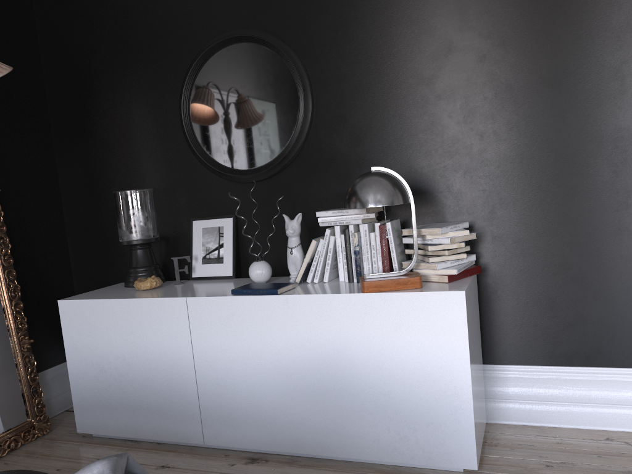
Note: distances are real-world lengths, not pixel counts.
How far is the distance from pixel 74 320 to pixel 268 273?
1.22m

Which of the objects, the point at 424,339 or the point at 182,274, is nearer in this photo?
the point at 424,339

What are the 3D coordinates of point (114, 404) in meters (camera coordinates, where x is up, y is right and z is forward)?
(-0.93, -1.20, 3.25)

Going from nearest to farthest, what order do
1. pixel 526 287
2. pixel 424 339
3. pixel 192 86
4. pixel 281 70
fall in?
pixel 424 339
pixel 526 287
pixel 281 70
pixel 192 86

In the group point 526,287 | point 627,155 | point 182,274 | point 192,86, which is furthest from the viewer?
point 182,274

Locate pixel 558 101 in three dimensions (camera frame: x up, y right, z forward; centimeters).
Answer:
(74, 123, 278)

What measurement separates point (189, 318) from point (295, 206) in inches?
37.1

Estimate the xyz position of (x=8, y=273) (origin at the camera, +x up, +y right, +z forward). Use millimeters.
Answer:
(-162, -1939, 3448)

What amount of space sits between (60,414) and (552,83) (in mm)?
3781

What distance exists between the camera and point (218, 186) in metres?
3.56

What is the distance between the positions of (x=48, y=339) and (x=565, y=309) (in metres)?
3.37

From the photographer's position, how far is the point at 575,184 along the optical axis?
280 cm

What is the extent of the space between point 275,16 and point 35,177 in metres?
2.03

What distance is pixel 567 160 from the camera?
280 centimetres

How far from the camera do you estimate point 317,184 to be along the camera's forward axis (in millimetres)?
3306

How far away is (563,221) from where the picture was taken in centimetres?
284

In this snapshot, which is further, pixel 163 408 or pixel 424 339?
pixel 163 408

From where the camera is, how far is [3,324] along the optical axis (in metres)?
3.39

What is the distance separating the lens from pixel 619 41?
265 cm

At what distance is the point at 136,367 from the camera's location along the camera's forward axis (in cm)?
316

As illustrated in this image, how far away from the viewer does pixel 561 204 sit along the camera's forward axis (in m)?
2.84

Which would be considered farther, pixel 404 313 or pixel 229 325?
pixel 229 325

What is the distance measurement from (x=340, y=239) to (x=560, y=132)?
49.4 inches
